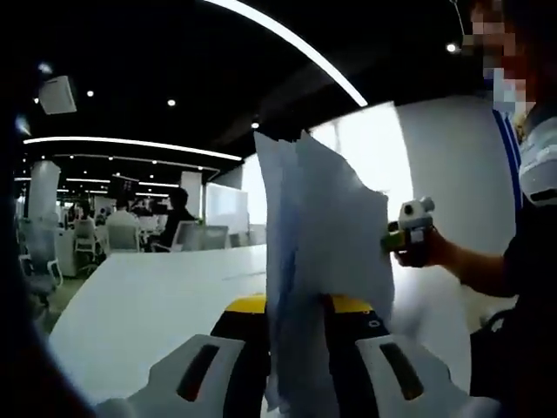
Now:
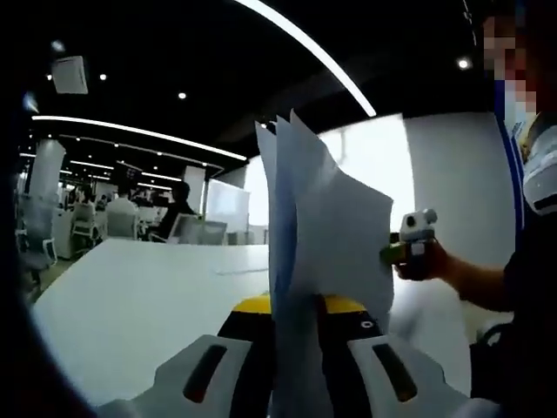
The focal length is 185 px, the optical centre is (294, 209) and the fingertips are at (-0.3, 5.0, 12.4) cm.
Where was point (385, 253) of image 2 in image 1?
[385, 241]
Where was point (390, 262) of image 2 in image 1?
[389, 251]
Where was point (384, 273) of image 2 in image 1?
[384, 263]
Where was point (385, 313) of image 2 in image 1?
[388, 306]
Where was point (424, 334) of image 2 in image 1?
[426, 325]
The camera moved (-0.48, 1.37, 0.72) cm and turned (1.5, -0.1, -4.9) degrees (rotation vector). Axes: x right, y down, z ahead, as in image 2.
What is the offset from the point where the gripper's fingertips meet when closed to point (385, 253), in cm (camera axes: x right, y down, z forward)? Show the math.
In image 1: (385, 241)
Lens distortion: too large to triangulate
Depth by eye ≈ 28.0 cm
Right of the camera ≈ 15.3 cm
Down from the camera ≈ 7.6 cm
Offset = (right, down, depth) − fingertips = (15.3, 7.6, 28.0) − (-0.3, 5.0, 12.4) = (15.6, 2.6, 15.6) cm
Is that point where the fingertips would close? no
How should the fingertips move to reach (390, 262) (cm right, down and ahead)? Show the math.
In image 1: (389, 251)
Lens distortion: too large to triangulate
Depth by eye ≈ 27.9 cm
Right of the camera ≈ 16.5 cm
Down from the camera ≈ 9.2 cm
Offset = (right, down, depth) − fingertips = (16.5, 9.2, 27.9) − (-0.3, 5.0, 12.4) = (16.8, 4.2, 15.5) cm
Is that point where the fingertips would close? no
